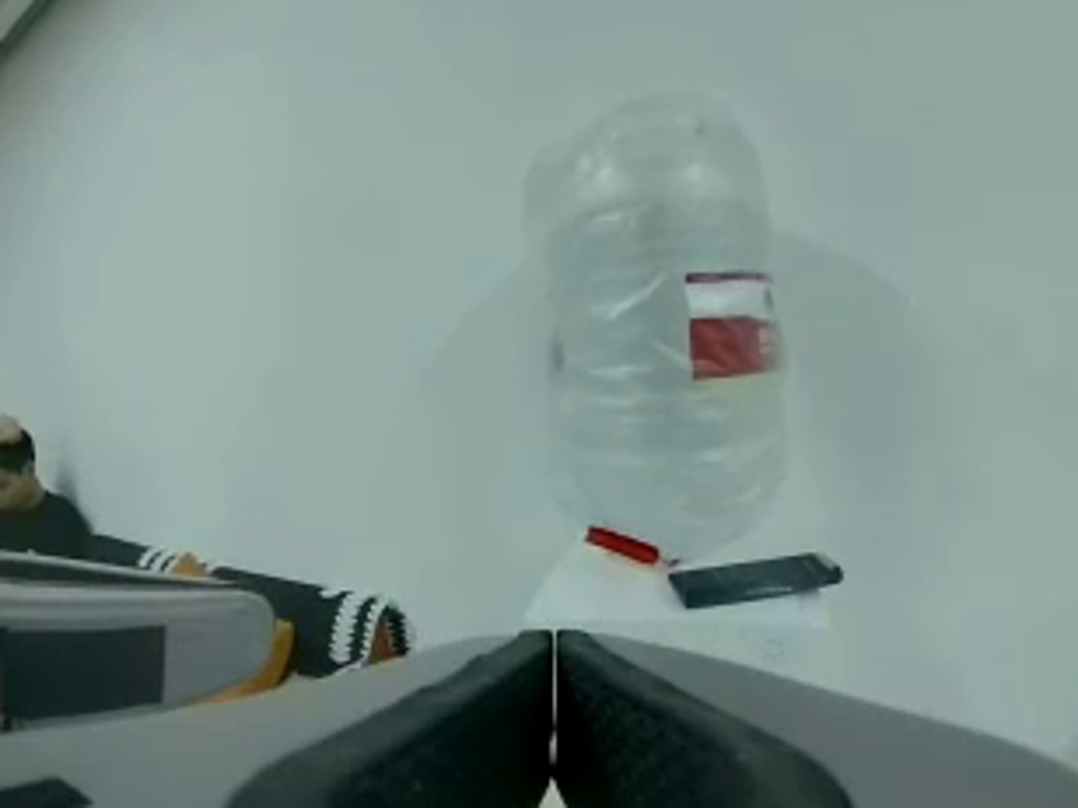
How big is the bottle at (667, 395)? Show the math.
Real size ≈ 46.0 cm
Endpoints: (635, 103), (686, 559)
Size in pixels = √((686 − 635)² + (559 − 103)²) = 459 px
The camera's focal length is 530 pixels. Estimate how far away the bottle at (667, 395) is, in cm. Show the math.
Depth = focal length × real size ÷ size in pixels = 530 × 46.0 ÷ 459 = 53.1 cm
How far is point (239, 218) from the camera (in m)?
1.039
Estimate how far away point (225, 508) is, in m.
1.095
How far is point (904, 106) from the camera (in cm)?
63.9
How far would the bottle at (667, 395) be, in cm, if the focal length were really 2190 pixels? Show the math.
Depth = focal length × real size ÷ size in pixels = 2190 × 46.0 ÷ 459 = 219.5 cm
